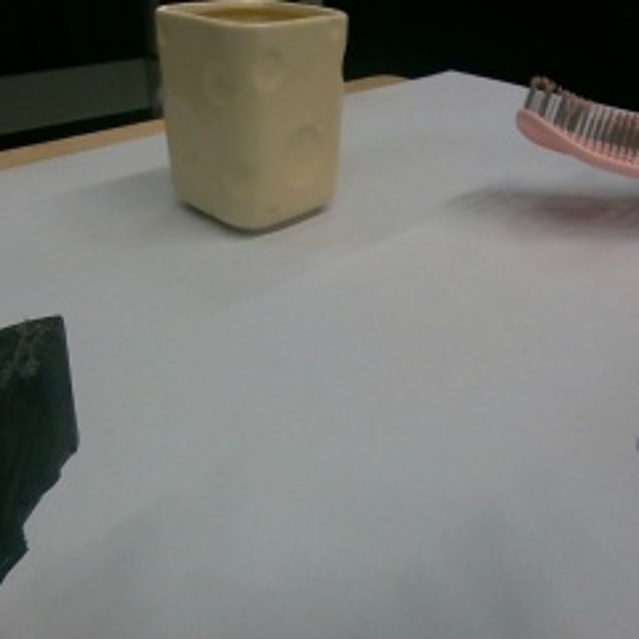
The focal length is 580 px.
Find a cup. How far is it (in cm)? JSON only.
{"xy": [251, 51], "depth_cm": 27.1}
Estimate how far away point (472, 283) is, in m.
0.30
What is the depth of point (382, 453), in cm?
20.1
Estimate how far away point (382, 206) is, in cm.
37.3
